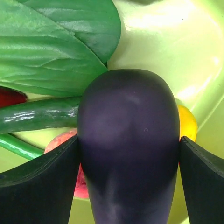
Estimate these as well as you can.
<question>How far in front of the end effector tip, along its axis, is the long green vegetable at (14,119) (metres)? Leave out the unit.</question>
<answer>0.029</answer>
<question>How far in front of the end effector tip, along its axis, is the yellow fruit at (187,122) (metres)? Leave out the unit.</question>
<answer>0.027</answer>
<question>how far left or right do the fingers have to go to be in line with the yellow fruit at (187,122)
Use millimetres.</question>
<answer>51 to the right</answer>
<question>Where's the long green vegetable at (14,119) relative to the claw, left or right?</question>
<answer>left</answer>
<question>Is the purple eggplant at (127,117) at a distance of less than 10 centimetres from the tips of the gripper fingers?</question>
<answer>Yes.</answer>
